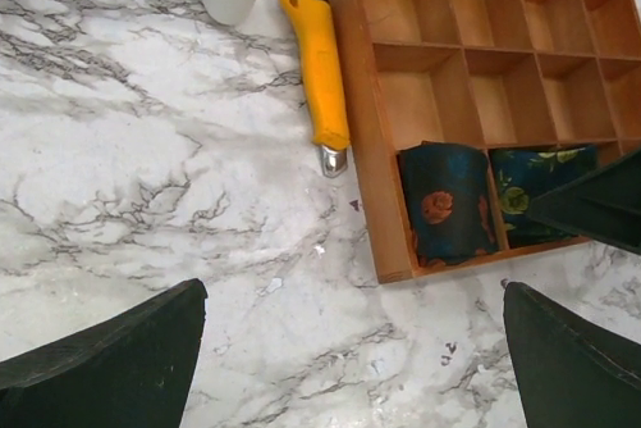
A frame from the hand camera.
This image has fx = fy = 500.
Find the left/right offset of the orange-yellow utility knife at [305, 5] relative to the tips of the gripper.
Left by 4.5 cm
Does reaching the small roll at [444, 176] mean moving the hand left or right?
Right
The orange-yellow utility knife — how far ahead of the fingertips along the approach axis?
28.0 cm
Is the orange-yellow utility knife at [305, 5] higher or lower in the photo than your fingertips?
Higher
